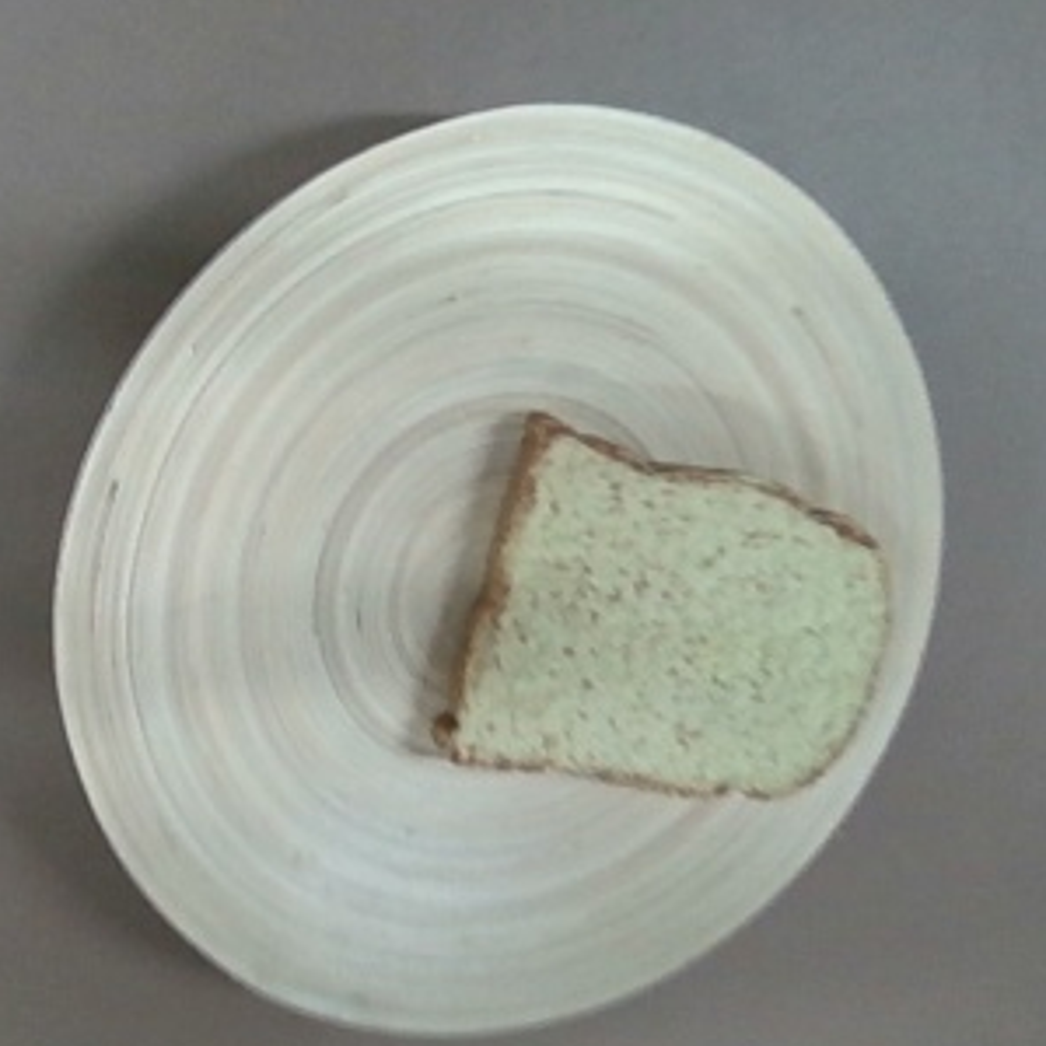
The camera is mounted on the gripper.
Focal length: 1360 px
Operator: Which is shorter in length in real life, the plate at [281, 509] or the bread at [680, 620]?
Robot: bread
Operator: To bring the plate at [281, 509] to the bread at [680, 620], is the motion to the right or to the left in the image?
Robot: right
